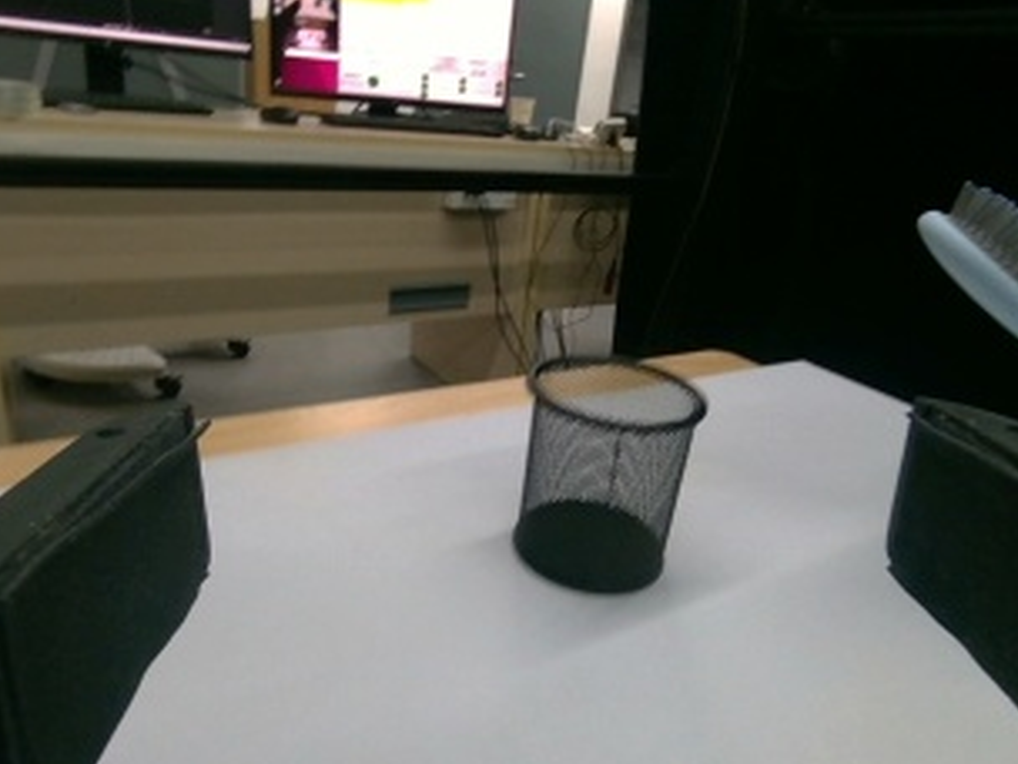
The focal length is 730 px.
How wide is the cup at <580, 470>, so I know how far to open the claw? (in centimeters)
Roughly 7.4 cm.

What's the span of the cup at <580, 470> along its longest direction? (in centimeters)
Somewhere around 12.5 cm.

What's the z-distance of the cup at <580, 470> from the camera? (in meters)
It's 0.346 m away.

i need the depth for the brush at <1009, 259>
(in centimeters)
The brush at <1009, 259> sits about 36.8 cm away.

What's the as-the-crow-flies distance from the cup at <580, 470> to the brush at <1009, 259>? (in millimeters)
Around 247 mm.

